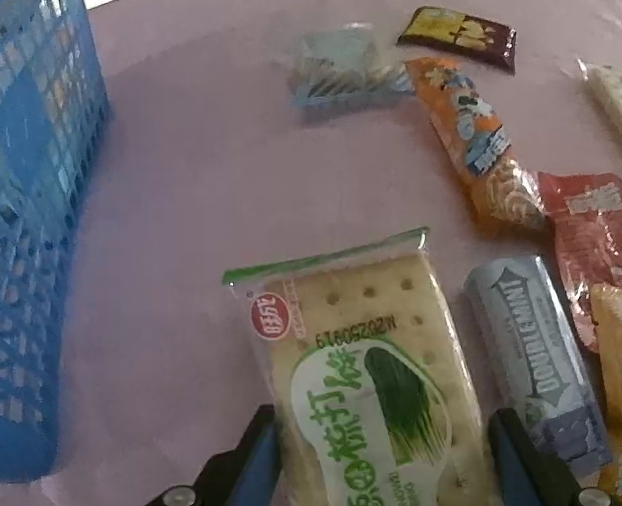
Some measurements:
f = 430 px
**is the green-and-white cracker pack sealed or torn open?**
looks sealed

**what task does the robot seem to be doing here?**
picking up packaged snacks, probably for the basket

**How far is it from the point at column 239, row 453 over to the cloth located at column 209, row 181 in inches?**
5.2

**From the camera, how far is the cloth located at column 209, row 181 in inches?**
7.6

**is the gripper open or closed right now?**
open, jaws spread apart

